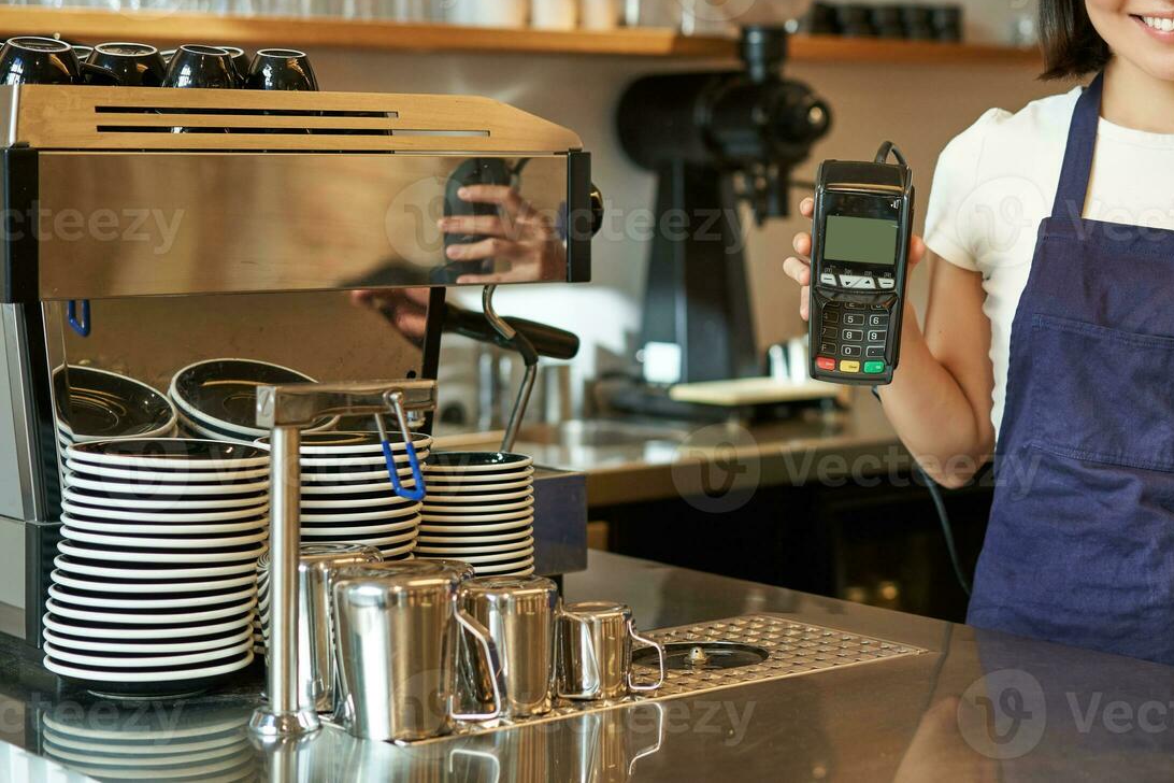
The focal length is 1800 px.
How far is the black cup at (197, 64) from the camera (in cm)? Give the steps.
Edge pixels: (163, 81), (241, 83)
Actual span ≈ 6.3 cm
Span in the image = sqrt((241 - 163)^2 + (83 - 81)^2) = 78 px
Depth = focal length * actual span / span in the image = 1800 * 6.3 / 78 = 145.4 cm
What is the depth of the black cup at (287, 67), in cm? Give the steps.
Edge pixels: (247, 80), (318, 83)
Actual span ≈ 5.9 cm
Span in the image = sqrt((318 - 247)^2 + (83 - 80)^2) = 71 px
Depth = focal length * actual span / span in the image = 1800 * 5.9 / 71 = 149.6 cm
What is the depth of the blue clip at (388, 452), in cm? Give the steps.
Edge pixels: (394, 404), (422, 501)
Actual span ≈ 7.2 cm
Span in the image = sqrt((422 - 394)^2 + (501 - 404)^2) = 101 px
Depth = focal length * actual span / span in the image = 1800 * 7.2 / 101 = 128.3 cm
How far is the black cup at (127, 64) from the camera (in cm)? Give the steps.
Edge pixels: (89, 61), (166, 66)
Actual span ≈ 6.2 cm
Span in the image = sqrt((166 - 89)^2 + (66 - 61)^2) = 77 px
Depth = focal length * actual span / span in the image = 1800 * 6.2 / 77 = 144.9 cm
